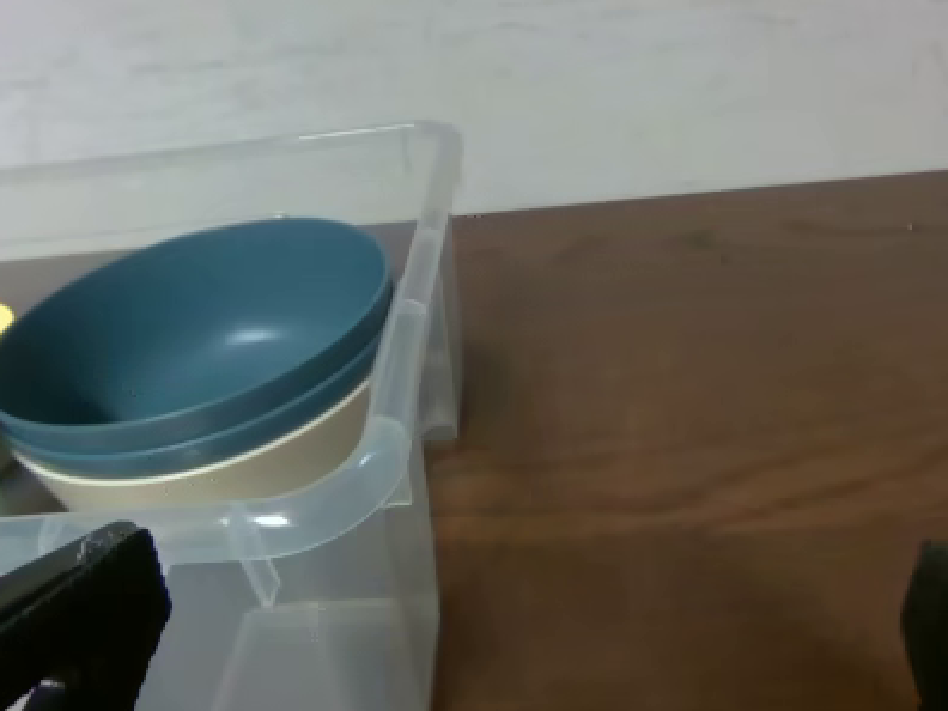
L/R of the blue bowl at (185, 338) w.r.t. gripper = left
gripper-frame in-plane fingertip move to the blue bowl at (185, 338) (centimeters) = 16.7 to the left / 9.9 down
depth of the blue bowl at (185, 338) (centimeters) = 38.1
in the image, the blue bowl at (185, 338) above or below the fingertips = above
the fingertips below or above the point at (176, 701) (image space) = above
